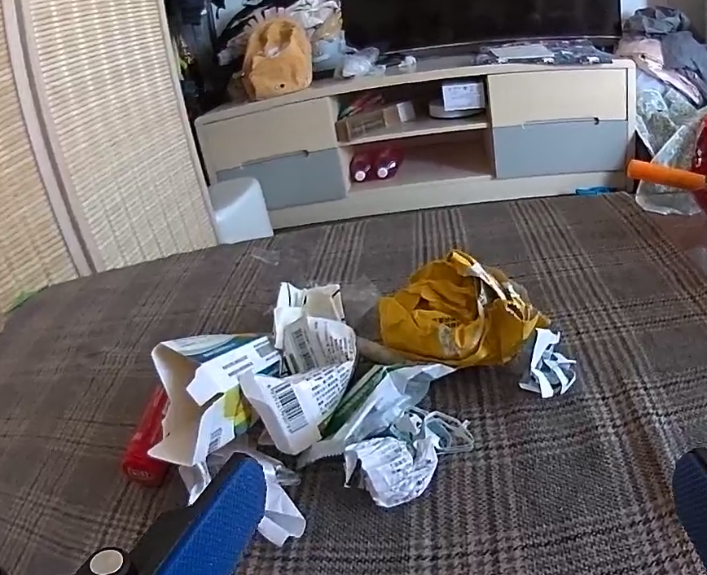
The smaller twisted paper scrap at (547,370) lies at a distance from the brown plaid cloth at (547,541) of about 12.6 cm.
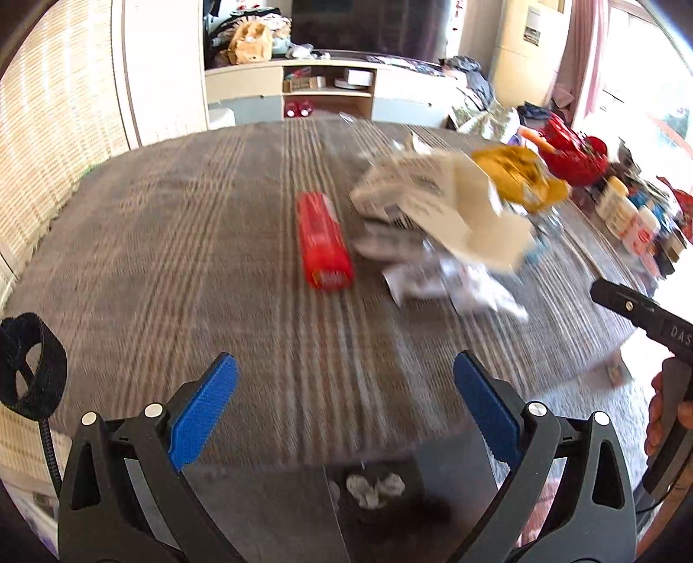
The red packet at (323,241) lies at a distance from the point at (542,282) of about 21.8 cm.
